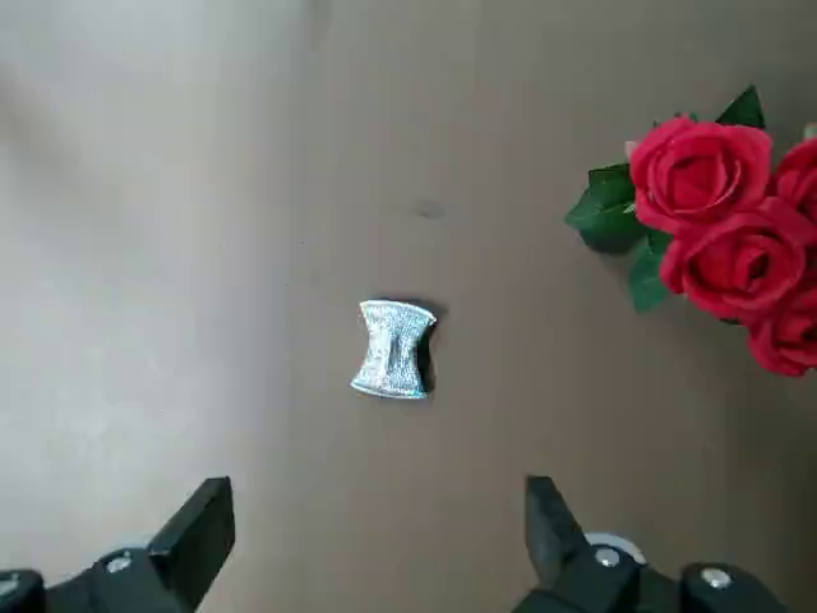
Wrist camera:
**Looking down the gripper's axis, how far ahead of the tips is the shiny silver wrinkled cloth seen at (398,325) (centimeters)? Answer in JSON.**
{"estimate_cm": 43.8}

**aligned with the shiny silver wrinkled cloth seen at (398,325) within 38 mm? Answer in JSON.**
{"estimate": true}

